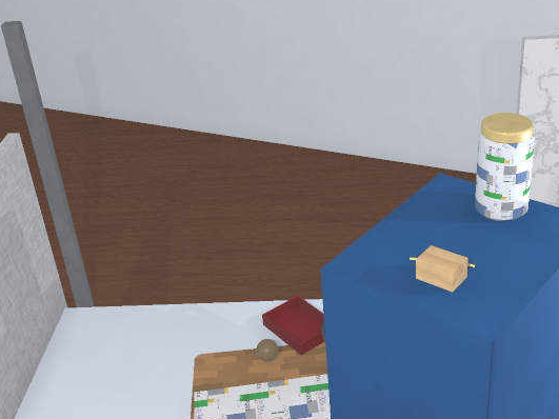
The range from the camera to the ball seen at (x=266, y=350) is 5 ft.
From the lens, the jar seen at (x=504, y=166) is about 3 ft away.
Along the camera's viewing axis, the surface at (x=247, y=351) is 5 ft out.
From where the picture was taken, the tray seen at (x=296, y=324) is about 5 ft away.
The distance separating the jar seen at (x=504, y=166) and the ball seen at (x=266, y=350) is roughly 2 ft.
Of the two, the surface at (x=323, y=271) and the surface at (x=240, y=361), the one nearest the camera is the surface at (x=323, y=271).
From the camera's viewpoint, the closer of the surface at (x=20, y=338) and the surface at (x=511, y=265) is the surface at (x=511, y=265).
